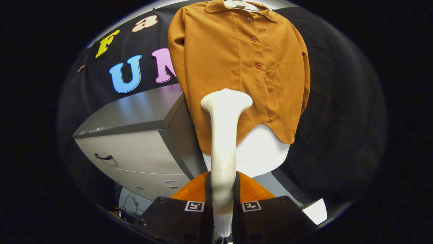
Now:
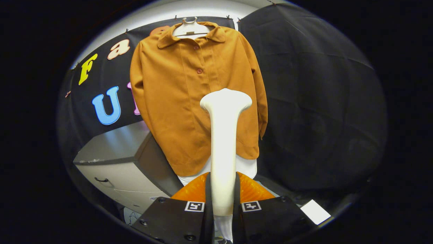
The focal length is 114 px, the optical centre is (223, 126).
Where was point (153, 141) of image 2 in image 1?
[184, 106]
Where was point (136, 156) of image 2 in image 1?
[162, 118]
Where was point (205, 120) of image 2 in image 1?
[253, 89]
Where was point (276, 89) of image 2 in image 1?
[311, 79]
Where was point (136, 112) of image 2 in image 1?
[158, 80]
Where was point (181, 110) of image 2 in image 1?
[228, 74]
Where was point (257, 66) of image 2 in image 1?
[306, 51]
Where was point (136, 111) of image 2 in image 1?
[158, 79]
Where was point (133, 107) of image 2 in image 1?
[155, 75]
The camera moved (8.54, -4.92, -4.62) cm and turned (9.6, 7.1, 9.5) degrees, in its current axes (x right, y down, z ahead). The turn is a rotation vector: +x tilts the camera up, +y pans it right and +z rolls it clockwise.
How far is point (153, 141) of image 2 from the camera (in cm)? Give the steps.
In image 1: (184, 106)
Lens distortion: too large to triangulate
Depth by eye ≈ 32.1 cm
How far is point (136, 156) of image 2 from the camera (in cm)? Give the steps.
In image 1: (162, 118)
Lens distortion: too large to triangulate
Depth by eye ≈ 20.2 cm
